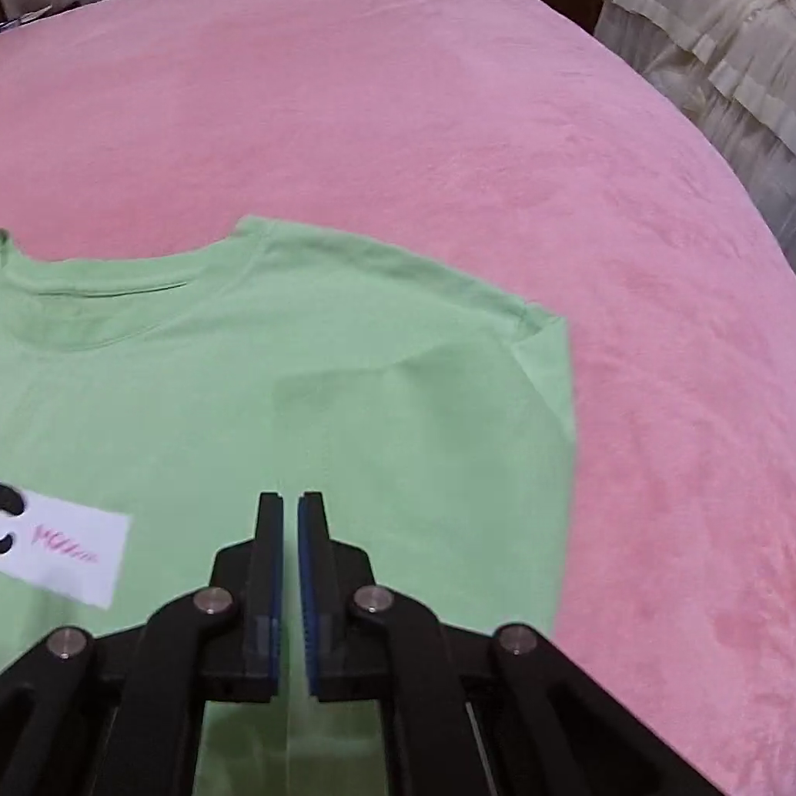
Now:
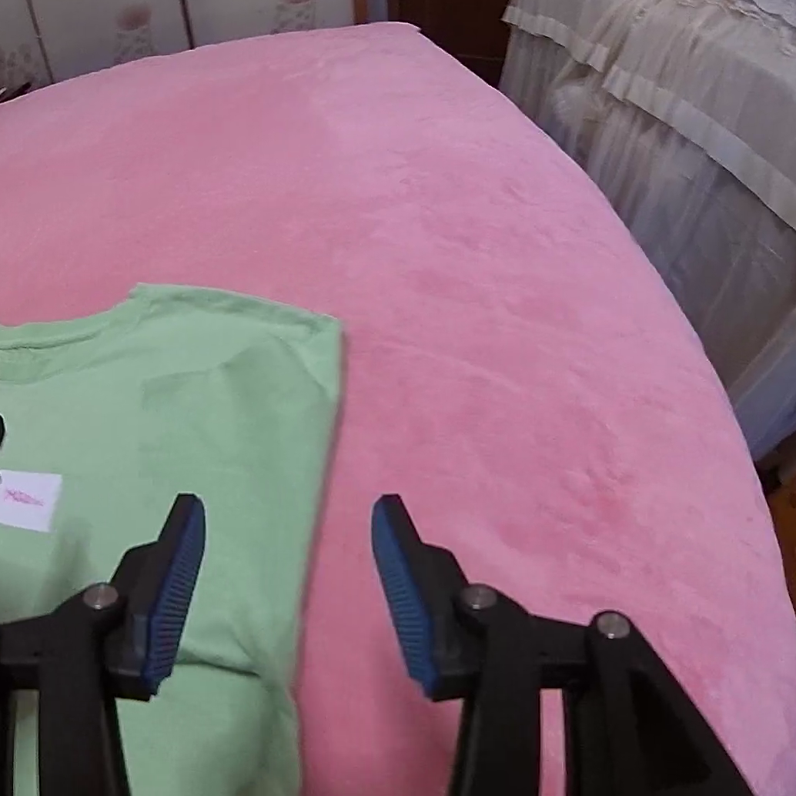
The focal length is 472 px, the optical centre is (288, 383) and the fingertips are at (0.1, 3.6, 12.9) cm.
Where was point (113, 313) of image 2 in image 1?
[208, 255]
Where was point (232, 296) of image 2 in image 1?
[399, 253]
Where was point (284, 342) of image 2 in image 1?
[496, 339]
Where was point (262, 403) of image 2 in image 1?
[476, 438]
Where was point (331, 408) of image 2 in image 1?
[570, 454]
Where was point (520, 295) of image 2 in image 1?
[722, 314]
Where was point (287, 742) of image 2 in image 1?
out of view
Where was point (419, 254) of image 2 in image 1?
[614, 237]
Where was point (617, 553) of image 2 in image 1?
[795, 644]
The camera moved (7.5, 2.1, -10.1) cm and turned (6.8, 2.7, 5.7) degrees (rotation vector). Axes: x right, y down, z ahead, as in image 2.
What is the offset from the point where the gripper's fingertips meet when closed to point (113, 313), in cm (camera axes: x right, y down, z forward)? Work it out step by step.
Same point in image 1: (208, 255)
Lens distortion: too large to triangulate
Depth by eye ≈ 33.8 cm
Right of the camera ≈ -13.2 cm
Down from the camera ≈ -5.3 cm
Offset = (right, down, depth) - fingertips = (-13.2, -5.3, 33.8) - (0.1, 3.6, 12.9) = (-13.3, -8.9, 20.9) cm
Between the fingers? no
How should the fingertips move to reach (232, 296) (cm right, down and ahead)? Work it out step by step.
Same point in image 1: (399, 253)
Lens distortion: small
Without the rotation = (399, 253) rotated by (-6.8, -2.7, -5.7) degrees = (363, 304)
Disparity in x = 363 - 232 = 131 px
Pixels from centre = 363 - 288 = 75 px
Depth = (focal length * move right - pixels from centre * move ahead) / disparity = (472 * 7.5 - 75 * (-10.1)) / 131 = (3540 - (-757.5)) / 131 = 4297.5 / 131 = 32.8 cm
Right of the camera = (x - centre x) * depth / focal length = (232 - 288) * 32.8 / 472 = -3.9 cm
Down from the camera = (y - centre y) * depth / focal length = (296 - 383) * 32.8 / 472 = -6.0 cm
Offset = (right, down, depth) - fingertips = (-3.9, -6.0, 32.8) - (0.1, 3.6, 12.9) = (-4.0, -9.6, 19.9) cm
Between the fingers? no
